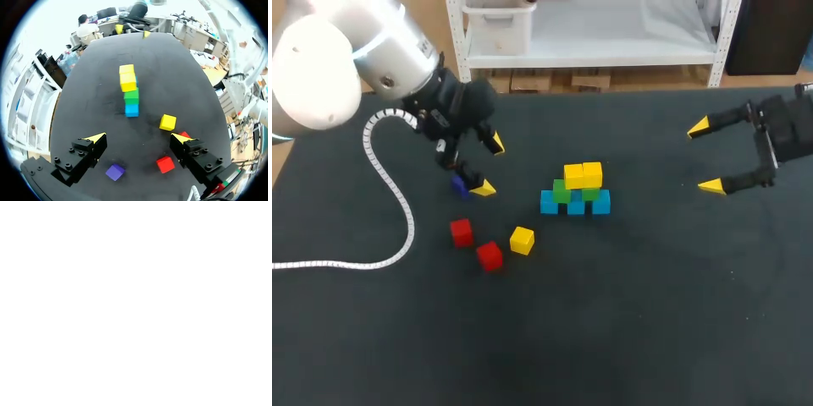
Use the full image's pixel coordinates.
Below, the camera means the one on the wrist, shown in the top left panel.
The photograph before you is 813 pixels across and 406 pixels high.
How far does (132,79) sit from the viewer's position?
0.595 feet

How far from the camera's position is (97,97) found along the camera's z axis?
0.271 meters

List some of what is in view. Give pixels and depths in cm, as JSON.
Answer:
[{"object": "red cube", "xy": [165, 164], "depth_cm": 14.8}, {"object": "purple cube", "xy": [115, 172], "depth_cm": 14.4}]

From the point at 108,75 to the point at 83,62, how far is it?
231mm

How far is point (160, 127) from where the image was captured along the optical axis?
0.208m

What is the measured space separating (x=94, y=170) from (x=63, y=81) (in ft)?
6.295

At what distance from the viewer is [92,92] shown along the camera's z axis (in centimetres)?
28.1

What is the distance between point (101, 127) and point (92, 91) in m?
0.138

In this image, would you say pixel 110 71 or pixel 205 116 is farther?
pixel 110 71

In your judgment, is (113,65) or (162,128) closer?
(162,128)

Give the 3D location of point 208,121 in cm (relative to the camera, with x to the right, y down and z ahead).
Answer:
(23.0, 6.2, 21.4)

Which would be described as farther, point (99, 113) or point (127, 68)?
point (99, 113)

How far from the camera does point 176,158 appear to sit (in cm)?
17.6

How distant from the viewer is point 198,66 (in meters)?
0.338

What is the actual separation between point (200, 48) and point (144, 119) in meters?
2.190

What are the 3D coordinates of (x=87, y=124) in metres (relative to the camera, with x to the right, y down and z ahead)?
(-0.152, 0.066, 0.227)

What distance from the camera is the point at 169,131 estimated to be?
0.696 ft

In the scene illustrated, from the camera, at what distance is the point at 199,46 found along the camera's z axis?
1.300 meters
